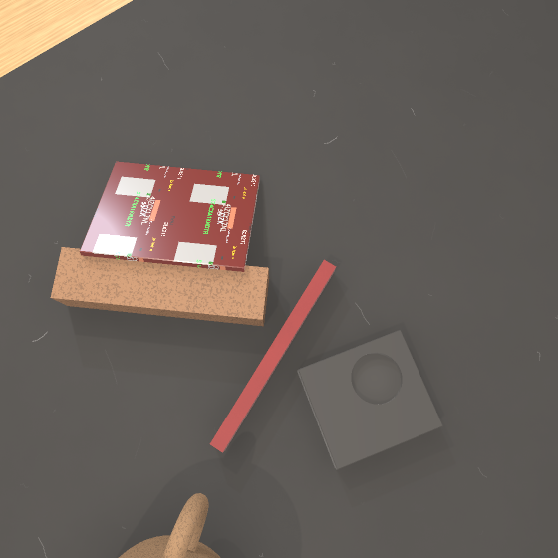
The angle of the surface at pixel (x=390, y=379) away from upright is 90 deg.
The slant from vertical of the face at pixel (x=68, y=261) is 90 deg.
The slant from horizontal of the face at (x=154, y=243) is 20 deg.
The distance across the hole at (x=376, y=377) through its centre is 0.03 meters.
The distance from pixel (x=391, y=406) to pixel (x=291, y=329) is 0.08 meters.
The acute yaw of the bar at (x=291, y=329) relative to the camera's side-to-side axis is 58 deg.
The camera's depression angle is 76 deg.
